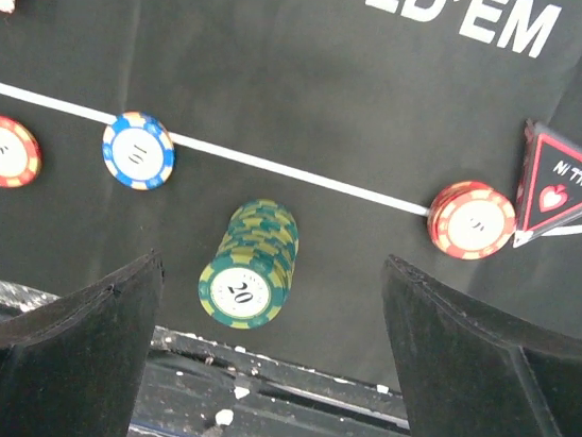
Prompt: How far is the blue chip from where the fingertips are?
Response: 11.9 cm

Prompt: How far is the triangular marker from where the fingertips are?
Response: 17.4 cm

